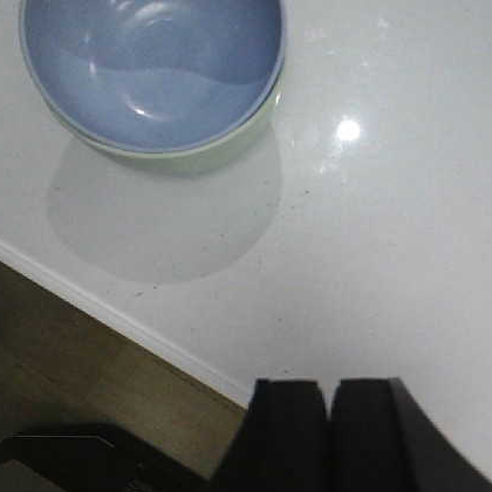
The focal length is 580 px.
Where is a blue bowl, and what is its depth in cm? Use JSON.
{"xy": [151, 79], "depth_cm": 35.1}
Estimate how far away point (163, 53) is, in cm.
35.4
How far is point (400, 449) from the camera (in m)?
0.093
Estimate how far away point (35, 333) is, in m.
1.134
